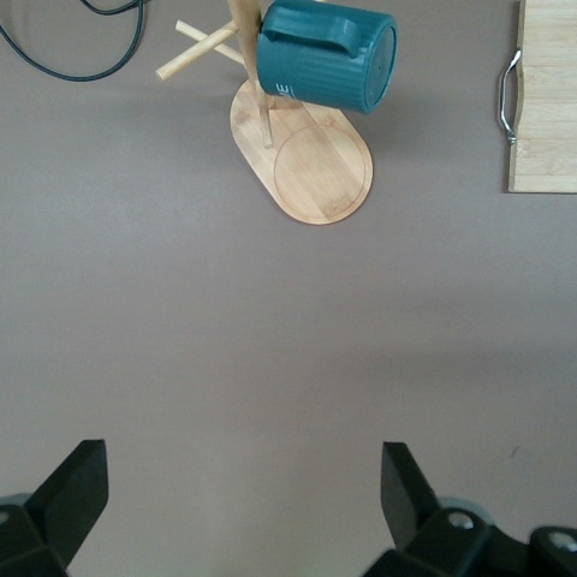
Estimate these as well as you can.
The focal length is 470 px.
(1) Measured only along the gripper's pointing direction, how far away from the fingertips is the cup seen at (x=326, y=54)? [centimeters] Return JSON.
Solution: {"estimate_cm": 21.0}
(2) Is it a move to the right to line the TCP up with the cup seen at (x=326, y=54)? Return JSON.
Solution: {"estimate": true}
